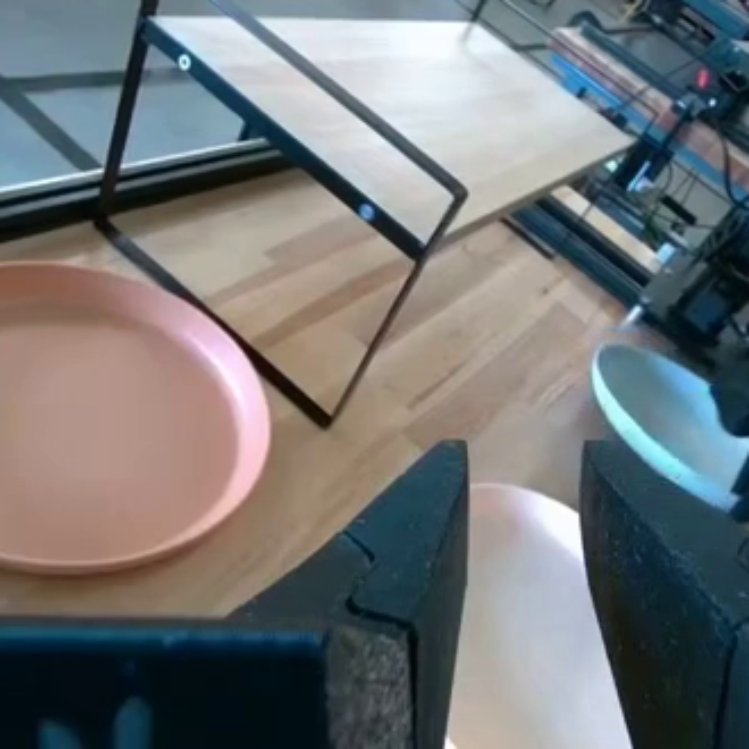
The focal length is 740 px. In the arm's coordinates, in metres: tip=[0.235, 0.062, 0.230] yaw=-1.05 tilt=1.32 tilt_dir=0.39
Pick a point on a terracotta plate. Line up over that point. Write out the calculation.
Terracotta plate: at (55, 411)
Spot straight below the gripper: below the picture
Error right in the picture ~ -0.115 m
Error up in the picture ~ 0.195 m
Picture right, in the arm's axes = (cos(yaw), sin(yaw)) = (cos(-1.05), sin(-1.05)) = (0.498, -0.867)
Picture up, in the arm's axes = (-sin(yaw), cos(yaw)) = (0.867, 0.498)
Move = error right * picture right + error up * picture up = -0.115 * (0.498, -0.867) + 0.195 * (0.867, 0.498) = (0.112, 0.197) m
Goal = tip + move = (0.235, 0.062) + (0.112, 0.197) = (0.347, 0.259) m
Length of the move = sqrt(0.112**2 + 0.197**2) = 0.227 m
Already lined up (within 0.02 m)? 0.227 >= 0.02, so no
